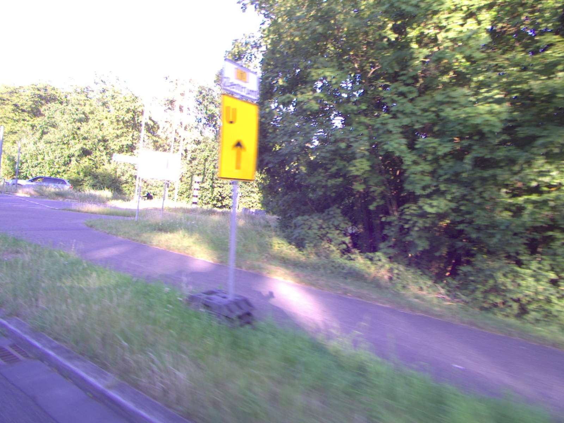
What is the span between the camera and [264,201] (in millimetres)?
15225

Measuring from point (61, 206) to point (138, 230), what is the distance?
12270 mm

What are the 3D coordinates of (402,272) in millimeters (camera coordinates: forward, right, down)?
(7683, 2711, 1322)

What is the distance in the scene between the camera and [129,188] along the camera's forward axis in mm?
49552

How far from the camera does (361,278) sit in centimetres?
791

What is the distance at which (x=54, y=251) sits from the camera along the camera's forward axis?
687cm

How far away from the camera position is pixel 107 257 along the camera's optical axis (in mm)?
7629

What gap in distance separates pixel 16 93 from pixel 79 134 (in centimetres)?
1688

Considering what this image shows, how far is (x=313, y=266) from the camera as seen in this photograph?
8551 mm

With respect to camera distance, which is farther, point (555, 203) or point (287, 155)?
point (287, 155)

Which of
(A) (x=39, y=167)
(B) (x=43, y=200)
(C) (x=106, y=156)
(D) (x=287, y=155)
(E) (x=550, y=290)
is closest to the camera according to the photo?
(E) (x=550, y=290)

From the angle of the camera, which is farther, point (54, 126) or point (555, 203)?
point (54, 126)

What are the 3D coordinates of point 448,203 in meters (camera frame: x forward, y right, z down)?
(6.64, 3.26, -0.14)

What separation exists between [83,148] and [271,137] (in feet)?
152

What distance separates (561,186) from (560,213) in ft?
2.12

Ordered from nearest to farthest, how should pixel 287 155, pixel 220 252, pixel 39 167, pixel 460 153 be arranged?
pixel 460 153
pixel 287 155
pixel 220 252
pixel 39 167

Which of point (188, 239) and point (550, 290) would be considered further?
point (188, 239)

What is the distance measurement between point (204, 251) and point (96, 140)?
1884 inches

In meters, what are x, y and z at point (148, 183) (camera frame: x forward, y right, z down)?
(50.23, -18.65, -3.74)

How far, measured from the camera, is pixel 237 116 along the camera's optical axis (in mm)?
3966

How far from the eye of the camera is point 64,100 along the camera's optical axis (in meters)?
55.2

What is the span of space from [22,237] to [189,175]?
144ft

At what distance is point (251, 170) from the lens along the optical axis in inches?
165
